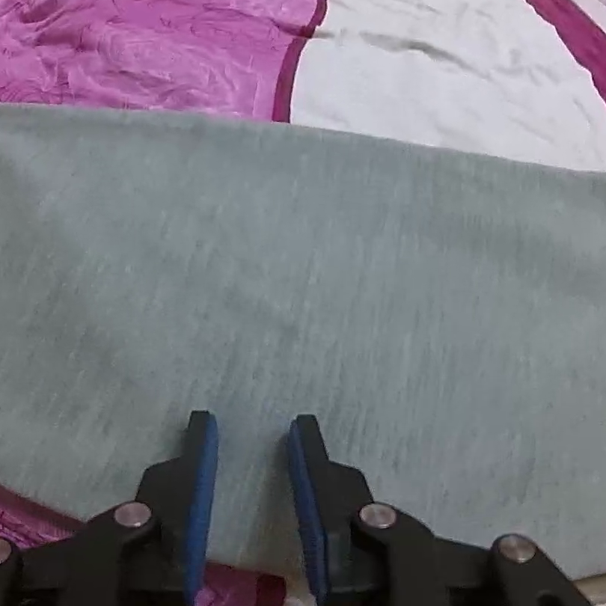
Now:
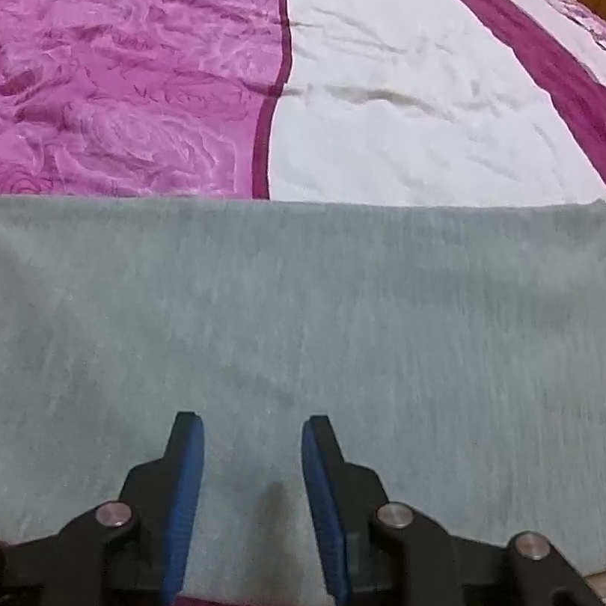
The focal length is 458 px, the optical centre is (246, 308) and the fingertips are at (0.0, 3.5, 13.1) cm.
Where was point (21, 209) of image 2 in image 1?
[24, 116]
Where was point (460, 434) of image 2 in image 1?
[480, 394]
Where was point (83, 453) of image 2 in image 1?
[54, 368]
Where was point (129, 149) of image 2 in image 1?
[146, 67]
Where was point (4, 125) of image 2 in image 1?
[22, 49]
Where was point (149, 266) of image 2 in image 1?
[152, 178]
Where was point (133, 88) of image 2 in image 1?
[158, 18]
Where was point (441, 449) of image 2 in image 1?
[458, 408]
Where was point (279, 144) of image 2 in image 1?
[306, 79]
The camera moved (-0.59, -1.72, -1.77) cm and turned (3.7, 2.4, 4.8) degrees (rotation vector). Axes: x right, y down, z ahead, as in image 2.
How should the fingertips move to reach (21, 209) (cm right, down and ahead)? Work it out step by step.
In image 1: (24, 116)
Lens distortion: too large to triangulate
Depth ≈ 18.5 cm
Right of the camera ≈ -10.2 cm
Down from the camera ≈ -4.5 cm
Offset = (right, down, depth) - fingertips = (-10.2, -4.5, 18.5) - (0.0, 3.5, 13.1) = (-10.2, -8.0, 5.4) cm
If I closed now, would that point be between the fingertips? no
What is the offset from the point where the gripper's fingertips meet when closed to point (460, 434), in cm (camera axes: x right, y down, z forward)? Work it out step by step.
In image 1: (480, 394)
Lens distortion: too large to triangulate
Depth ≈ 16.0 cm
Right of the camera ≈ 8.3 cm
Down from the camera ≈ 4.9 cm
Offset = (right, down, depth) - fingertips = (8.3, 4.9, 16.0) - (0.0, 3.5, 13.1) = (8.3, 1.4, 2.9) cm
If I closed now, would that point be between the fingertips? no
